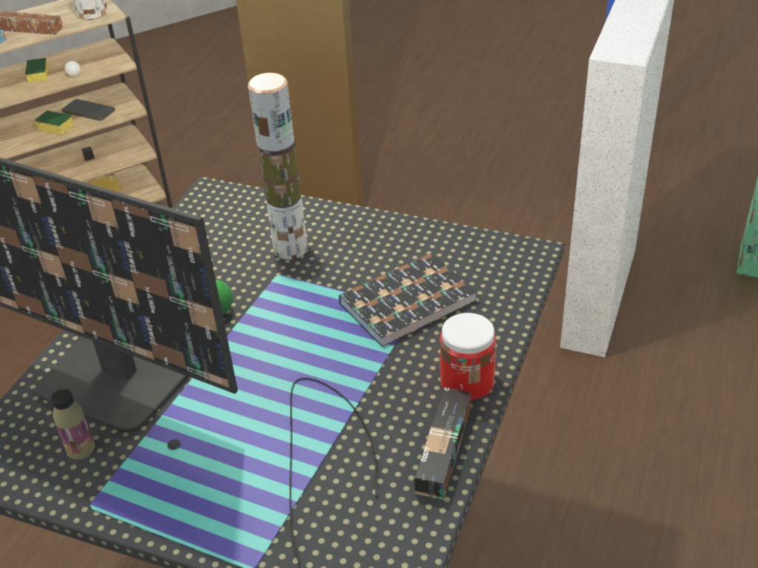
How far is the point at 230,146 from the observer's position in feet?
12.166

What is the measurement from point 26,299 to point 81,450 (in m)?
0.280

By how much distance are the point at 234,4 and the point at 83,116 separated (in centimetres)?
189.5

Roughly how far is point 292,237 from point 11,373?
54.38 inches

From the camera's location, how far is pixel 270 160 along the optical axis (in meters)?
1.717

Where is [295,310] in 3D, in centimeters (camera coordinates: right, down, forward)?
(-14.9, 4.7, 174.8)

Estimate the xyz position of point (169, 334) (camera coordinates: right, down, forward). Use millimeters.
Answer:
(-313, 76, 1459)

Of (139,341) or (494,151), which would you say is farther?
(494,151)

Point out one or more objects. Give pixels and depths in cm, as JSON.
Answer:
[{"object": "book", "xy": [407, 299], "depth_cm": 172.5}]

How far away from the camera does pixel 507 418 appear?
2.595 meters

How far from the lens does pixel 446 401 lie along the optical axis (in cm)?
151.6

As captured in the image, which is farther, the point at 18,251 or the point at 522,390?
the point at 522,390

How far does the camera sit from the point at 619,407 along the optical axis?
260.6 centimetres

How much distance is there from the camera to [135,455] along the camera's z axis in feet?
4.940

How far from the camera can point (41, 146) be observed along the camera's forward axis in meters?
2.865

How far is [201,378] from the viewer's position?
4.893 feet

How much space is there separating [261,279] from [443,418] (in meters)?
0.509
